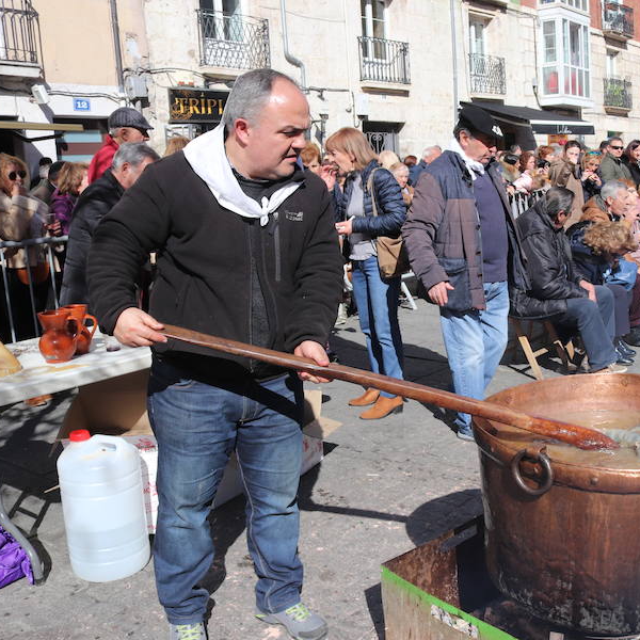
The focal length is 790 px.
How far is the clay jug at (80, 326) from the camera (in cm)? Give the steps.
Endpoints: (69, 304), (87, 353)
Actual span ≈ 24.9 cm
Span in the image = sqrt((87 - 69)^2 + (353 - 304)^2) = 52 px
Depth = focal length * actual span / span in the image = 790 * 24.9 / 52 = 378.3 cm
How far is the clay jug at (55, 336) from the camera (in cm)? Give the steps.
Endpoints: (58, 309), (58, 363)
Actual span ≈ 24.7 cm
Span in the image = 363 - 309 = 54 px
Depth = focal length * actual span / span in the image = 790 * 24.7 / 54 = 361.4 cm
